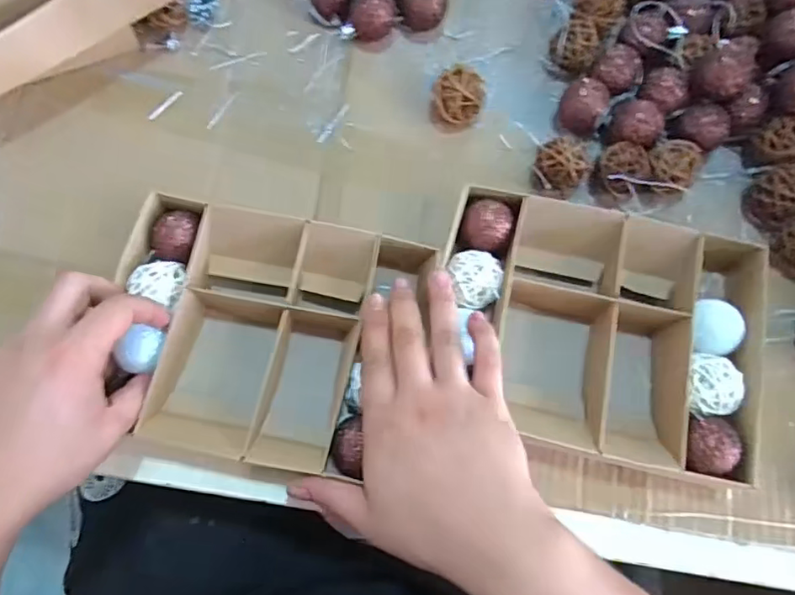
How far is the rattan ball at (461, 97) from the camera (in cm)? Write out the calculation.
Edge pixels: (457, 64), (457, 130)
Real span ≈ 5.1 cm
Span in the image = 130 - 64 = 66 px
Focal length ≈ 570 px
Depth = focal length * real span / span in the image = 570 * 5.1 / 66 = 44.0 cm
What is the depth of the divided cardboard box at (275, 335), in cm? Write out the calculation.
Edge pixels: (140, 210), (425, 273)
Real span ≈ 20.4 cm
Span in the image = sqrt((425 - 140)^2 + (273 - 210)^2) = 292 px
Depth = focal length * real span / span in the image = 570 * 20.4 / 292 = 39.8 cm
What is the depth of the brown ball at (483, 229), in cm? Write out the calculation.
Edge pixels: (486, 198), (486, 252)
Real span ≈ 3.9 cm
Span in the image = 252 - 198 = 54 px
Depth = focal length * real span / span in the image = 570 * 3.9 / 54 = 41.2 cm
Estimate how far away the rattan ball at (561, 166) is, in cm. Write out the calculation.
Edge pixels: (561, 135), (561, 197)
Real span ≈ 4.7 cm
Span in the image = 197 - 135 = 62 px
Depth = focal length * real span / span in the image = 570 * 4.7 / 62 = 43.2 cm
